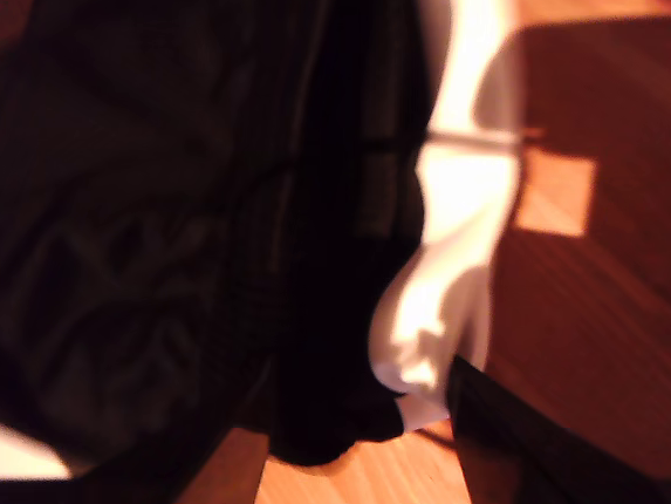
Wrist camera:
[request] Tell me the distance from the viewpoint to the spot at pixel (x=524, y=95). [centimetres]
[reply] About 16.9cm.
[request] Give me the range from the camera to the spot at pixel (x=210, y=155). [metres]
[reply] About 0.255m.
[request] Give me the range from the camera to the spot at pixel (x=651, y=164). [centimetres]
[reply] About 14.8cm.
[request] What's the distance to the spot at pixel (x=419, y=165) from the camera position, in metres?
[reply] About 0.181m.
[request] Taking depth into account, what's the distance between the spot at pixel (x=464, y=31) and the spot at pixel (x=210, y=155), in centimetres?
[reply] About 13.3cm.
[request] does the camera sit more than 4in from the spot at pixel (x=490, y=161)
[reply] Yes.
